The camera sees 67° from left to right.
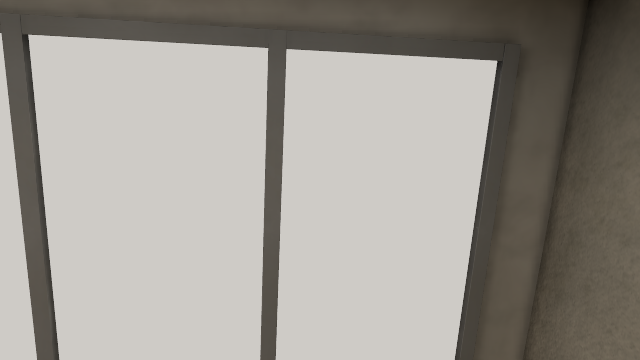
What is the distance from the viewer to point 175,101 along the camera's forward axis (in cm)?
110.1

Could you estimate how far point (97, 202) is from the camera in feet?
3.739

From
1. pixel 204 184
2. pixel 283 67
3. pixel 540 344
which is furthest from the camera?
pixel 540 344

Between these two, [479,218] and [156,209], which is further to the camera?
[479,218]

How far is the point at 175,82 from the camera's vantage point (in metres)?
1.090

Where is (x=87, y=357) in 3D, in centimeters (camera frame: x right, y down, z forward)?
(-59.4, 45.4, 123.9)

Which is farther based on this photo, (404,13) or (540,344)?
(540,344)

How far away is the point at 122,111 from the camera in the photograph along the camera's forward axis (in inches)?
43.03

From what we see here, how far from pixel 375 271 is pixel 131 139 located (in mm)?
685

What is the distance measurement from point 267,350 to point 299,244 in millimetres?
295

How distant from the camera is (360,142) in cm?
117.6

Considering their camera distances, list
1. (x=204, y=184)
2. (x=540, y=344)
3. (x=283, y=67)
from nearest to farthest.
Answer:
(x=283, y=67)
(x=204, y=184)
(x=540, y=344)

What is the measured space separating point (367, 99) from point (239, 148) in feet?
1.065

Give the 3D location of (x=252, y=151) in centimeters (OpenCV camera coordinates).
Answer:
(-16.0, -6.8, 115.1)

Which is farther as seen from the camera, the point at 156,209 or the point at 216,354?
the point at 216,354

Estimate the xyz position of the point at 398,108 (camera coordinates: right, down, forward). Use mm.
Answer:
(189, -172, 1165)

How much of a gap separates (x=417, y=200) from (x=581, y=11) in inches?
23.50

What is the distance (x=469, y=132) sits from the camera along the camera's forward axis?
3.944ft

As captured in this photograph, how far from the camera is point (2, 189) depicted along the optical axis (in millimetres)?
1107

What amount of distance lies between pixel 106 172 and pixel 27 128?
0.183m

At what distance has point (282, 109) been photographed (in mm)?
1105

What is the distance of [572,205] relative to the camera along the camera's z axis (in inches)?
47.25

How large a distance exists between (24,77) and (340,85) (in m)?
0.681
